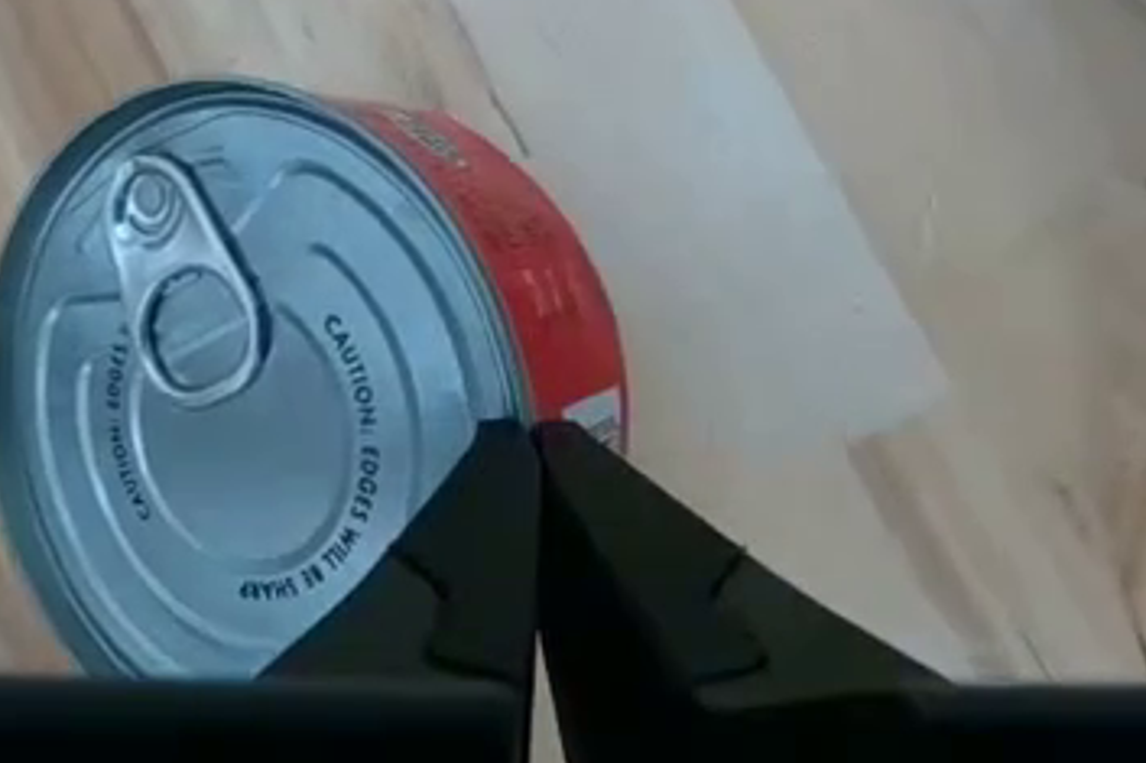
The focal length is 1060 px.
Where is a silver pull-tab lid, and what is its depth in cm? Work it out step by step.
Location: (189, 293)
Opposite edges: (138, 158), (225, 396)
Span in pixels = sqrt((225 - 138)**2 + (396 - 158)**2) = 253 px
Physical span ~ 3.2 cm
Distance from the camera = focal length * physical span / span in pixels = 1060 * 3.2 / 253 = 13.4 cm
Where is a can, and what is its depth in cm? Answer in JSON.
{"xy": [297, 293], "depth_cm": 12.6}
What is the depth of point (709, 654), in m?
0.06
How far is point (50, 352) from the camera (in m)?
0.14
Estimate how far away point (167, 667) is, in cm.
13.3
